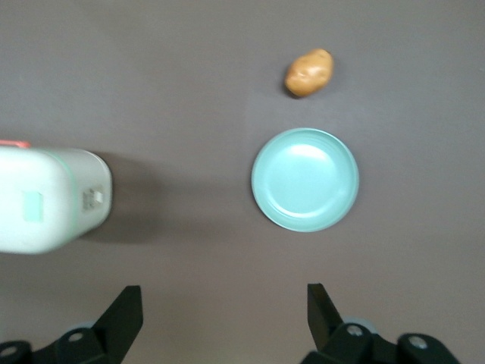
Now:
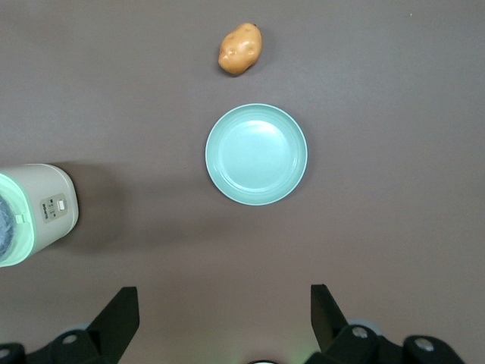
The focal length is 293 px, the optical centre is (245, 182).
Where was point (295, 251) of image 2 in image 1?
[323, 282]
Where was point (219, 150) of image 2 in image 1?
[267, 168]
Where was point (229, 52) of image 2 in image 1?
[300, 74]
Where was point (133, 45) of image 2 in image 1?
[201, 49]
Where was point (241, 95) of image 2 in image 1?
[299, 118]
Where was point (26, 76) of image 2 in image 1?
[87, 60]
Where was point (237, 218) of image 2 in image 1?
[271, 239]
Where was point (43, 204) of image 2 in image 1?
[84, 193]
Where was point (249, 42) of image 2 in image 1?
[322, 68]
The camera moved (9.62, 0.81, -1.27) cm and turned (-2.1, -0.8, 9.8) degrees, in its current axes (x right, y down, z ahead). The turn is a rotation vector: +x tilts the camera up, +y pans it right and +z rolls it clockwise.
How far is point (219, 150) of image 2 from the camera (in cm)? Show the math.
Same point in image 1: (267, 168)
Lens distortion: small
With the camera's turn undone = (267, 168) rotated by (2.1, 0.8, -9.8) degrees = (268, 153)
Disparity in x = 268 − 219 = 49 px
Pixels from centre = 268 − 245 = 23 px
Depth = (focal length × move right − pixels from centre × move ahead) ÷ disparity = (293 × 9.62 − 23 × (-1.27)) ÷ 49 = (2818.66 − (-29.21)) ÷ 49 = 2847.87 ÷ 49 = 58.1 cm
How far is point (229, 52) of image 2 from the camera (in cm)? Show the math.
Same point in image 1: (300, 74)
Lens distortion: small
With the camera's turn undone = (300, 74) rotated by (2.1, 0.8, -9.8) degrees = (285, 53)
Disparity in x = 285 − 229 = 56 px
Pixels from centre = 285 − 245 = 40 px
Depth = (focal length × move right − pixels from centre × move ahead) ÷ disparity = (293 × 9.62 − 40 × (-1.27)) ÷ 56 = (2818.66 − (-50.8)) ÷ 56 = 2869.46 ÷ 56 = 51.2 cm
